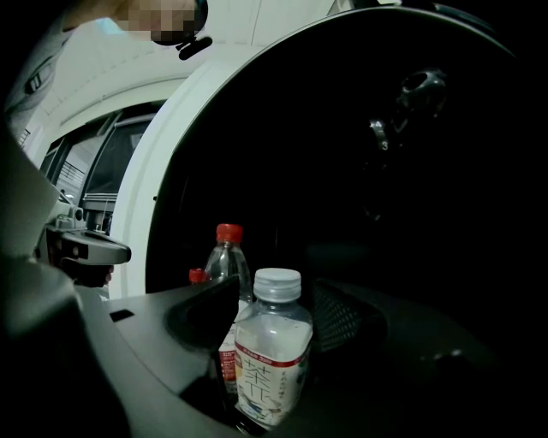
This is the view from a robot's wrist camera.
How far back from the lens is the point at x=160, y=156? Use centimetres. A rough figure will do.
46 cm
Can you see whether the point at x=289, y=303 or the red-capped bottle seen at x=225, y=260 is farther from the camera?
the red-capped bottle seen at x=225, y=260
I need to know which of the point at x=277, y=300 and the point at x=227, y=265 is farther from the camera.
the point at x=227, y=265
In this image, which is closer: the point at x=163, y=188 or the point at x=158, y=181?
the point at x=163, y=188
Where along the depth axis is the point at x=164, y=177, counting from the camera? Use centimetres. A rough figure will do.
18 cm
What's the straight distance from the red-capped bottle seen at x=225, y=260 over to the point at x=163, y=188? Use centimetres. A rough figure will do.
17 cm
